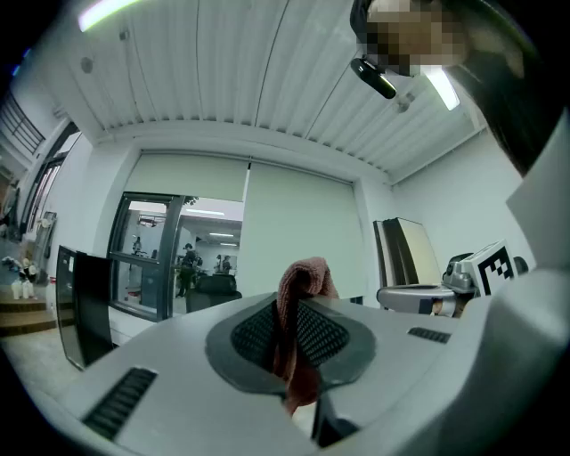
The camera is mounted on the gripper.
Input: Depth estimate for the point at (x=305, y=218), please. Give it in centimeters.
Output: The point at (x=305, y=218) sits about 173.9 centimeters away.
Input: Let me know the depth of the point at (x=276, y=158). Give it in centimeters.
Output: The depth is 179.3 centimeters.
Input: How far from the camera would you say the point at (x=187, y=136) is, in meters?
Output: It's roughly 1.309 meters from the lens.
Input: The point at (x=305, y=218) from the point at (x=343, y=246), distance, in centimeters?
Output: Estimated: 67.9 centimeters.
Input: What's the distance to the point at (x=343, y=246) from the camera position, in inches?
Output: Approximately 70.6 inches.
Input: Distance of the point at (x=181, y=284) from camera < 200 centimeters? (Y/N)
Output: Y
